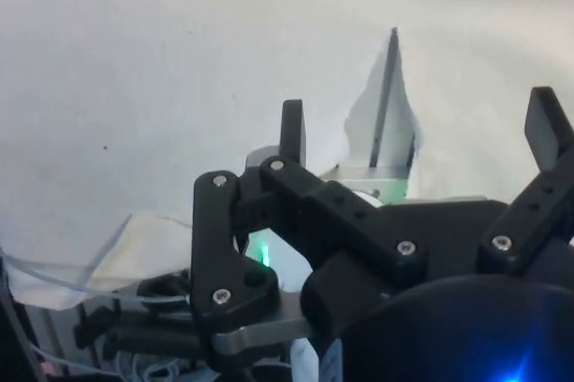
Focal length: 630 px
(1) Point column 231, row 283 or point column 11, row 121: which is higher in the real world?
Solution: Point column 231, row 283.
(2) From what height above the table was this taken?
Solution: 494 millimetres.
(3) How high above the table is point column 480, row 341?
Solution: 434 millimetres.
